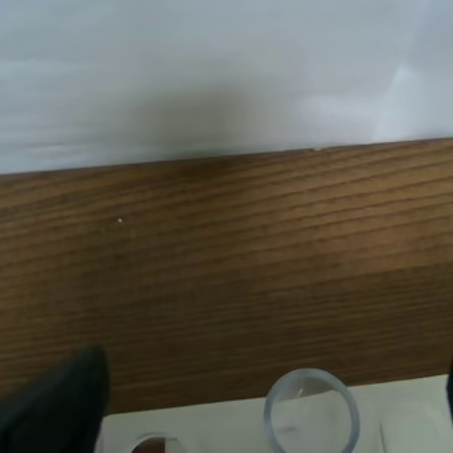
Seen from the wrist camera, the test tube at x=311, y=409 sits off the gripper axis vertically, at 8.6cm down.
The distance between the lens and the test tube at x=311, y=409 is 18.9cm.
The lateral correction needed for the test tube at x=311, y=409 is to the right.
